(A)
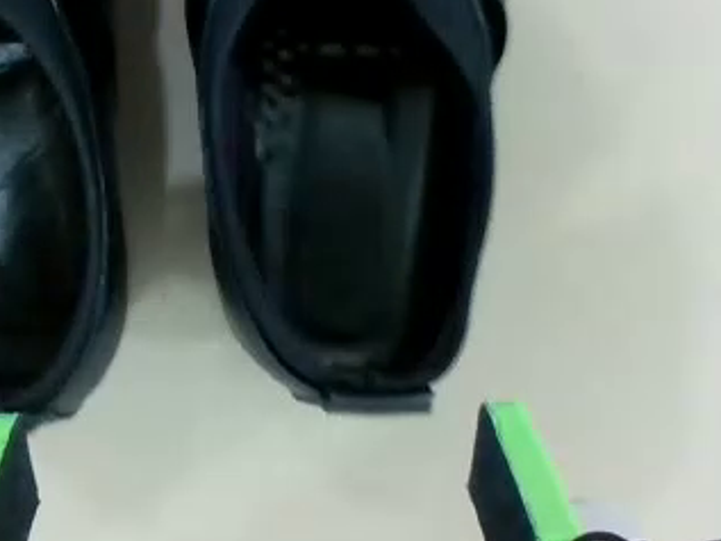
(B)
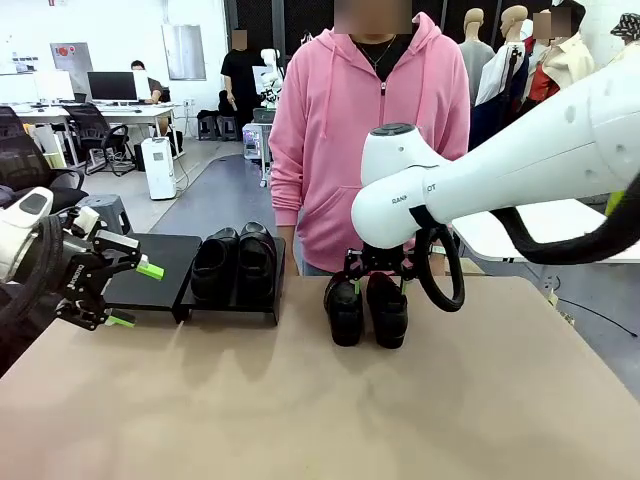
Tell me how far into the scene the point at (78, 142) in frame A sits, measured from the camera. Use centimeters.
17.4 cm, roughly.
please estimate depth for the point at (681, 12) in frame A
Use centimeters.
I'd estimate 27.9 cm.
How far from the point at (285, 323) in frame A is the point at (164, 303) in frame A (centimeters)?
The distance is about 9.5 cm.
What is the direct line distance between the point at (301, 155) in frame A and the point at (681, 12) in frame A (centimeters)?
Roughly 17.3 cm in a straight line.
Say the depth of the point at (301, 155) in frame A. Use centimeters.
About 19.1 cm from the camera.
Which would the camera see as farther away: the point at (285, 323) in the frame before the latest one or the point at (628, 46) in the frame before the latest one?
the point at (628, 46) in the frame before the latest one
